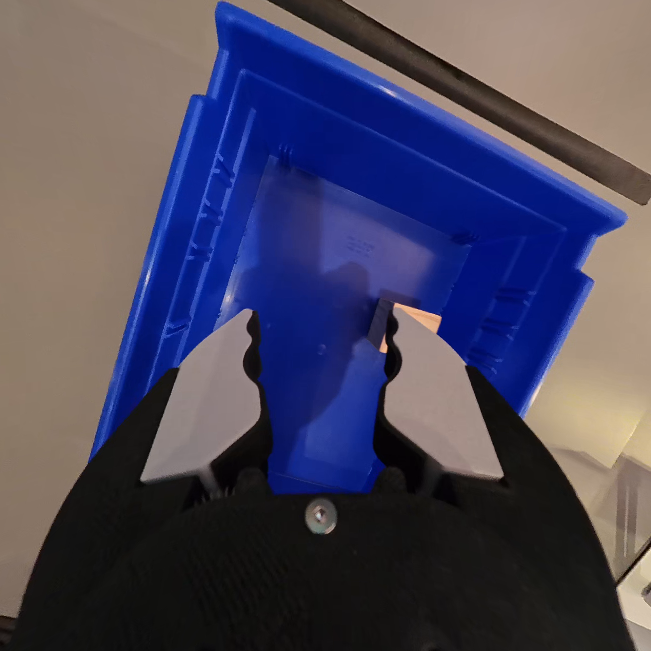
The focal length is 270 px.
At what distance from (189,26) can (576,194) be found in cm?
26.6

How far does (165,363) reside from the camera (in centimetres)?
16.8

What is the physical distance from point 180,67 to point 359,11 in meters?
0.135

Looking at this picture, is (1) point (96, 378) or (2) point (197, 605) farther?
(1) point (96, 378)

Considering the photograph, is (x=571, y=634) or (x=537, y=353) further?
(x=537, y=353)

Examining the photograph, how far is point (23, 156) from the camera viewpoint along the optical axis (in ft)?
0.636

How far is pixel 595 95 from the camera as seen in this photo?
0.739 ft

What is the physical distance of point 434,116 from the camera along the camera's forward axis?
122 mm

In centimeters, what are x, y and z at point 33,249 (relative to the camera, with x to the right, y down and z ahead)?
(-22.1, -5.7, 20.6)

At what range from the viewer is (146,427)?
7.1 cm

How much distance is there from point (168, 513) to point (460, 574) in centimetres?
5.4

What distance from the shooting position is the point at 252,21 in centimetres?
10.8

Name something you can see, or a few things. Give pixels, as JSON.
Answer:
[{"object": "single wooden cube", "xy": [422, 318]}]

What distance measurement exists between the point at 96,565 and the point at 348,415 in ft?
0.735

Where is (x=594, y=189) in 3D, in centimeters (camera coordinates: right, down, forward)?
(23.7, -12.0, 24.1)

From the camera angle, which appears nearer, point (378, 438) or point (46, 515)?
point (378, 438)

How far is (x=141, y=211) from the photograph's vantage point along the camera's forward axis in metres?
0.209

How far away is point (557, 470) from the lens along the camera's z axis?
0.062 meters
